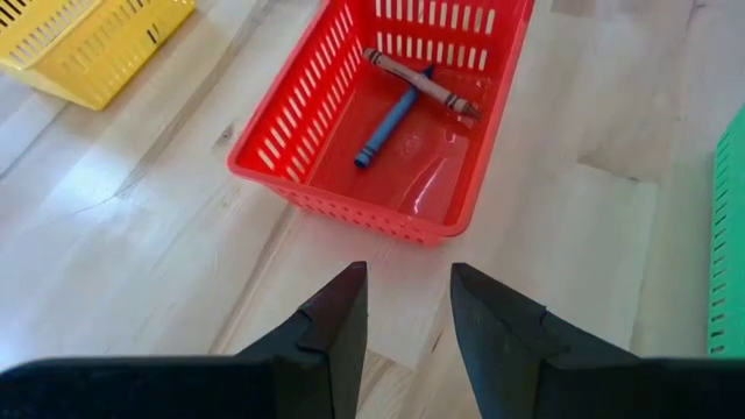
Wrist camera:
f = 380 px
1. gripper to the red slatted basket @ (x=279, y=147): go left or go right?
left
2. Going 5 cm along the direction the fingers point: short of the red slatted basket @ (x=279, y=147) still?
yep
